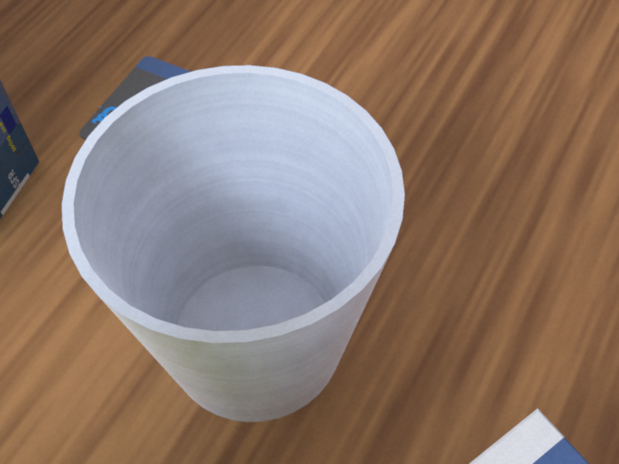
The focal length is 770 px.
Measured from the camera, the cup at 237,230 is two hundred seventy-three millimetres away.
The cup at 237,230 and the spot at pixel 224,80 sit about sixty-five millimetres from each other.
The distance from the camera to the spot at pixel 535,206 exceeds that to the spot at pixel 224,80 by eighty-four millimetres.
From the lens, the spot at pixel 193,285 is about two hundred eighty-one millimetres away.
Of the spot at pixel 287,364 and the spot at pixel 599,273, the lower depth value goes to the spot at pixel 287,364.
